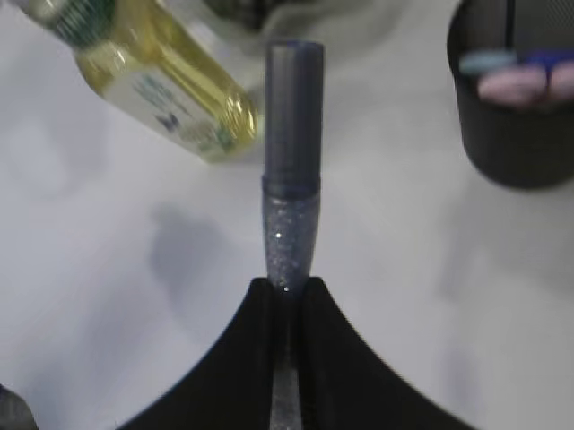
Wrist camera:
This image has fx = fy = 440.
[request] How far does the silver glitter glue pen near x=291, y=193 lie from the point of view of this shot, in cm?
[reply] It's 9.9 cm away.
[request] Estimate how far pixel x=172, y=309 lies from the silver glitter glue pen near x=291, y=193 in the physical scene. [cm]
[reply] Roughly 30.4 cm in a straight line.
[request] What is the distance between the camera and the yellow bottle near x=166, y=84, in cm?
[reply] That's 28.7 cm.
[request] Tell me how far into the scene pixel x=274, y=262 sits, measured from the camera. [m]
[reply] Close to 0.106 m.
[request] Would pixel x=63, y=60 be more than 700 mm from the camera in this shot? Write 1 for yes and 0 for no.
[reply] 0
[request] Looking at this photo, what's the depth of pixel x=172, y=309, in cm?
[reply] About 37.1 cm from the camera.
